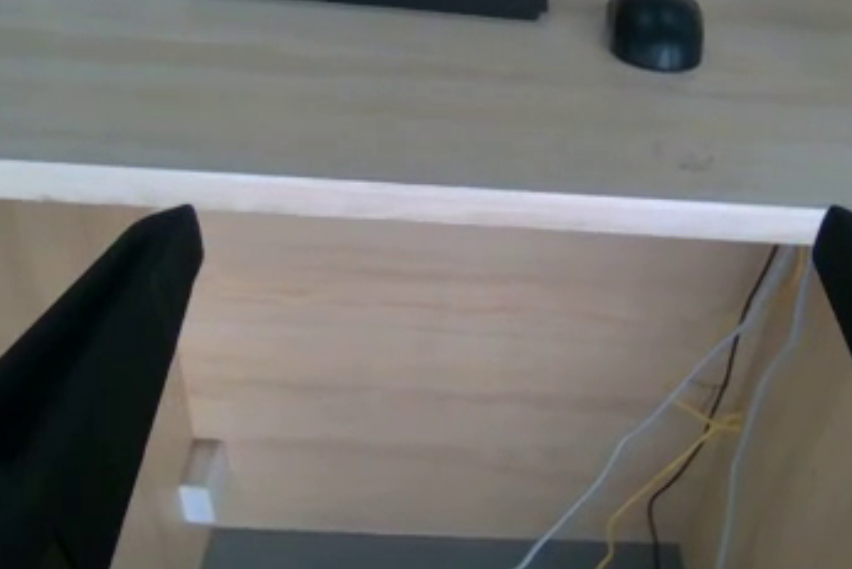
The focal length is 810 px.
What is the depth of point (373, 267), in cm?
93.7
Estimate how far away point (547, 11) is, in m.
0.50
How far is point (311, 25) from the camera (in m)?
0.46
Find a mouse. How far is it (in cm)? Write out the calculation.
Location: (656, 13)
Edges: (609, 28), (703, 28)
Apparent size = 703 - 609 = 94 px
True size: about 5.1 cm
Distance = focal length * true size / apparent size = 810 * 5.1 / 94 = 43.9 cm
